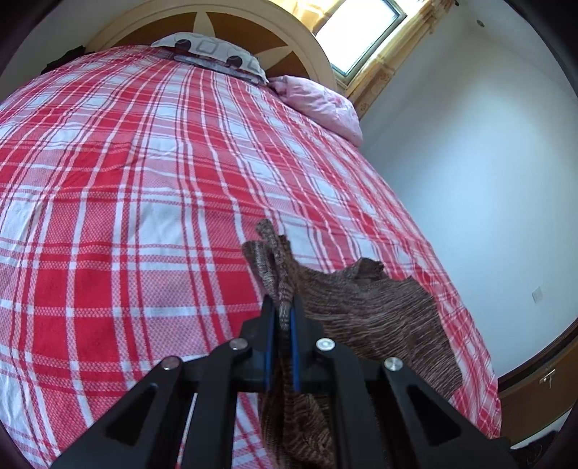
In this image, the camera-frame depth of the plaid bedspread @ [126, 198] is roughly 7 in.
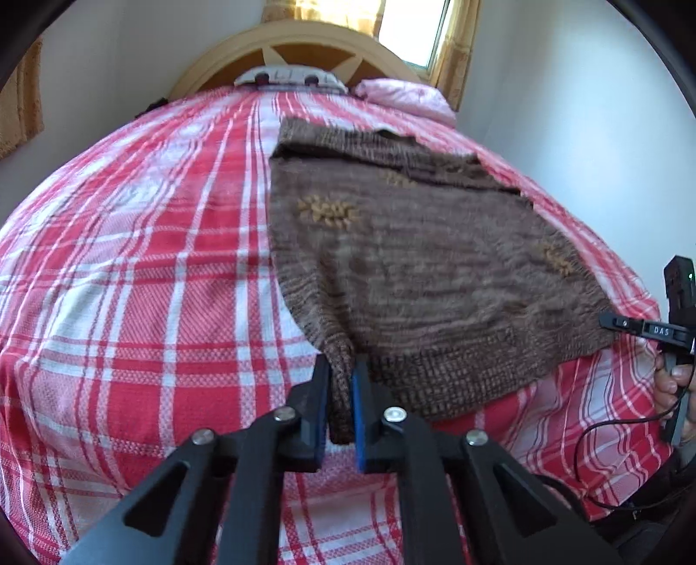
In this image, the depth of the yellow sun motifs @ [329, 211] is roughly 9 in.
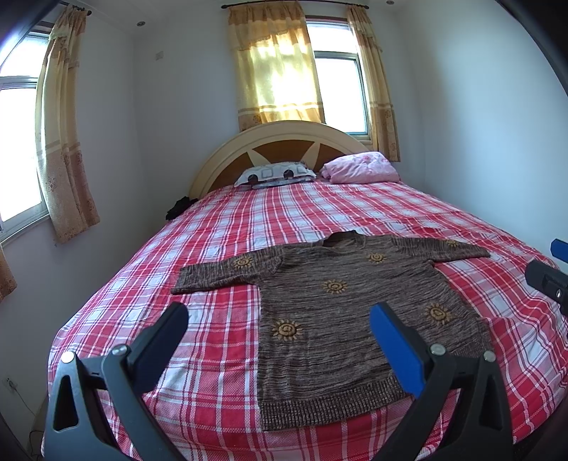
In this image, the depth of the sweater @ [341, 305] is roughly 16 in.
